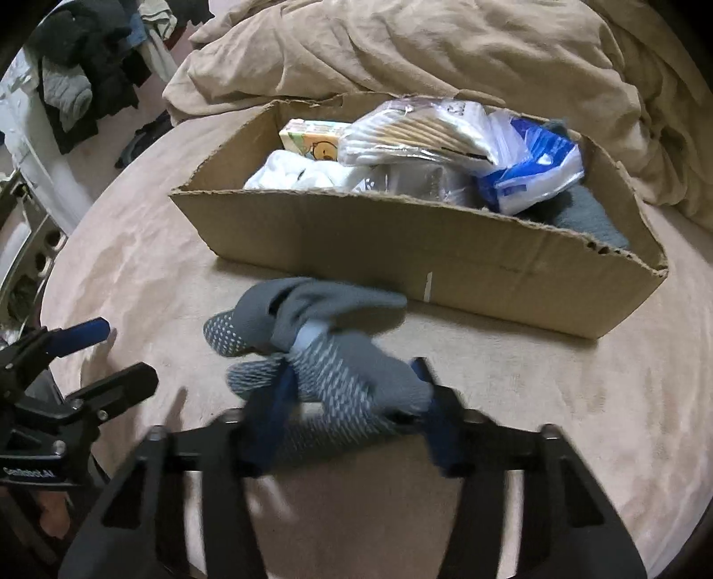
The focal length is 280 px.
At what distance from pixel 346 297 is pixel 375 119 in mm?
94

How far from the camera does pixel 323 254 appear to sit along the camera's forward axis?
0.419ft

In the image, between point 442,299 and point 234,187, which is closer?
point 442,299

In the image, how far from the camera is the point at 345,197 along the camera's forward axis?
90 mm

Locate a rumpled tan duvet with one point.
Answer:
(446, 49)

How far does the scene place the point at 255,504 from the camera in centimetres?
9.7

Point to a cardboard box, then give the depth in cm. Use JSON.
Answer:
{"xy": [446, 254], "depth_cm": 9.9}

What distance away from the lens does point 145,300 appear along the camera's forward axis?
169mm

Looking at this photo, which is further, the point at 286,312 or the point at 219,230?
the point at 219,230

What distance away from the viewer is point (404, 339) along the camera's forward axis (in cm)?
13.0

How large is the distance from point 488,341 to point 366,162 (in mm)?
108

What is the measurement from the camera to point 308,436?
104 mm

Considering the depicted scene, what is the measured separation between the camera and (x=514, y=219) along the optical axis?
7.3 cm

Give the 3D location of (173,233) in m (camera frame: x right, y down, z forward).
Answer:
(-0.160, -0.053, 0.204)

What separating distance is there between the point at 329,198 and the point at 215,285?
11.4 centimetres

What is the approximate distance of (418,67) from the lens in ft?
0.732

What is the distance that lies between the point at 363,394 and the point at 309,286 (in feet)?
0.171

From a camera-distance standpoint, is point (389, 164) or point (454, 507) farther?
point (389, 164)

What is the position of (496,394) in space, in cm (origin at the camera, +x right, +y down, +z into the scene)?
(6.8, 4.8, 11.0)
